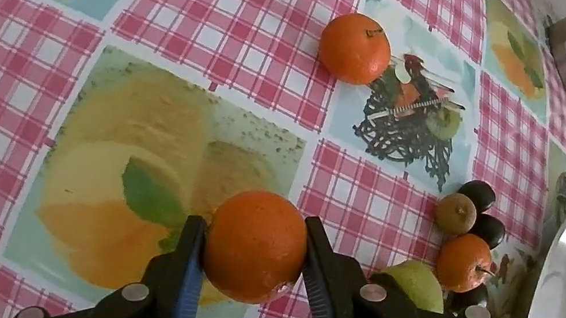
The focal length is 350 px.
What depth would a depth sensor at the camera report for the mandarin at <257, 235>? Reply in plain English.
The camera is 9.5 cm from the mandarin at <257, 235>.
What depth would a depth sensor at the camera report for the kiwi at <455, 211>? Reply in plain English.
The camera is 17.7 cm from the kiwi at <455, 211>.
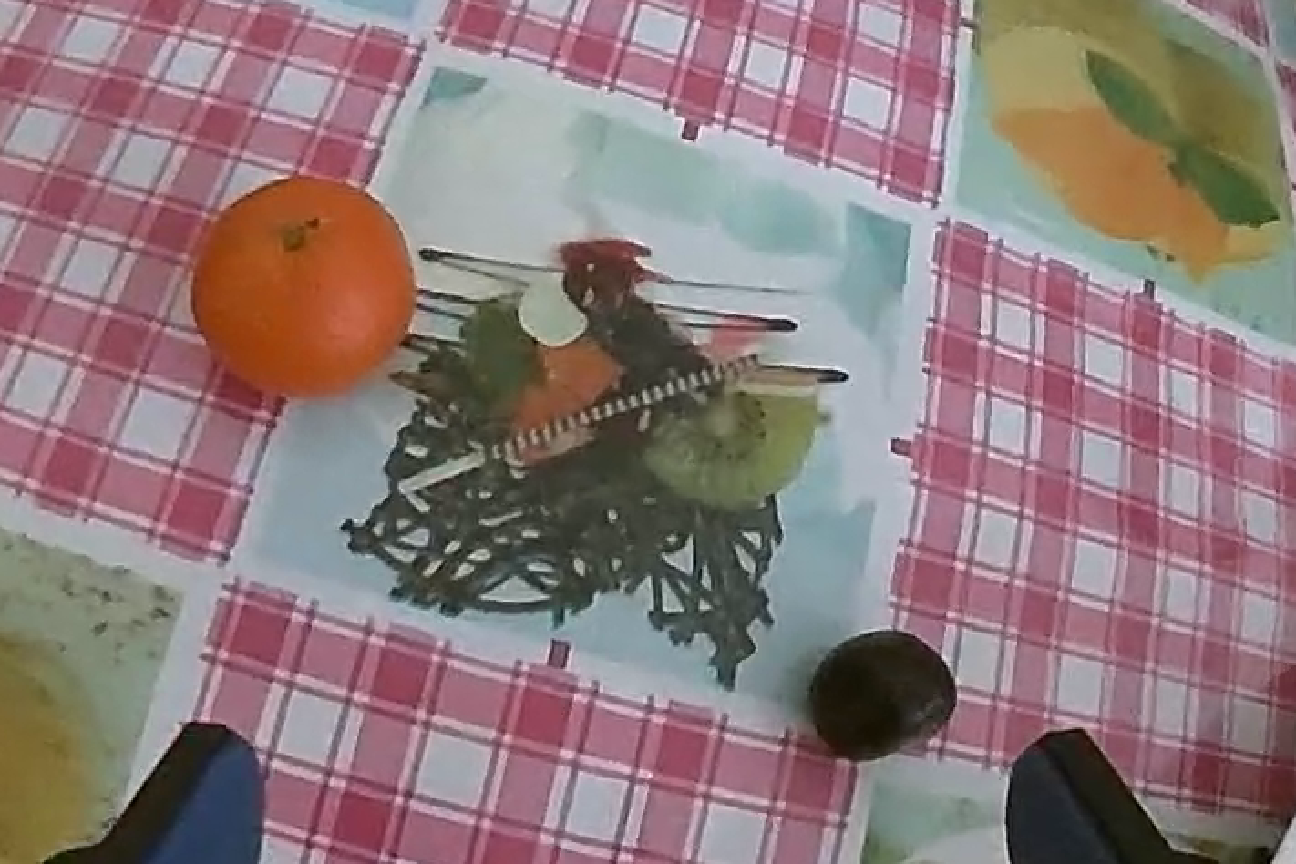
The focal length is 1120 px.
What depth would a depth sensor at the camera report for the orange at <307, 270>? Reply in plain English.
The camera is 17.7 cm from the orange at <307, 270>.
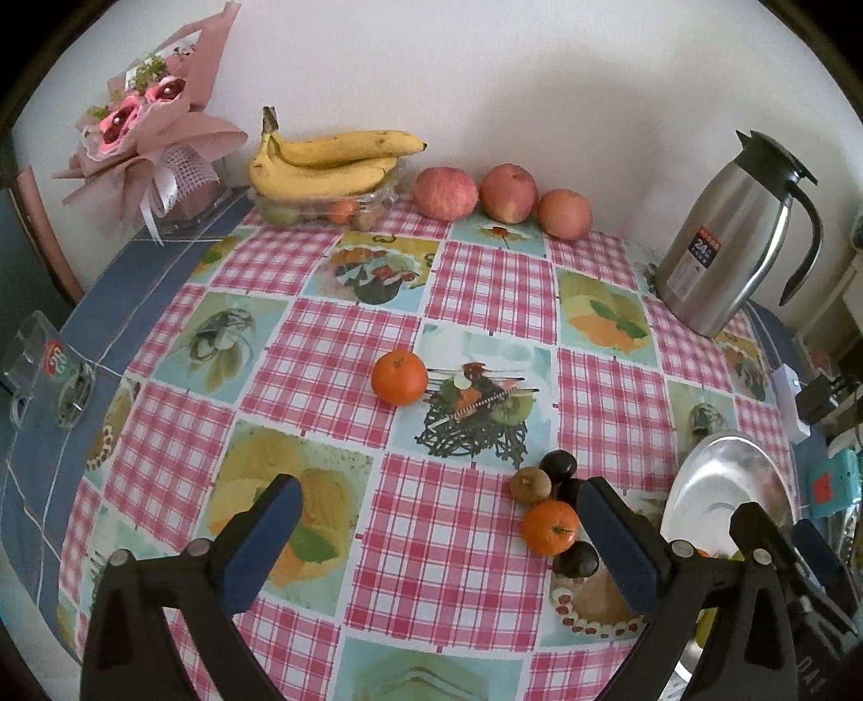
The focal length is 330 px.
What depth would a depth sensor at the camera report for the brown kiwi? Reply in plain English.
The camera is 19.4 cm from the brown kiwi.
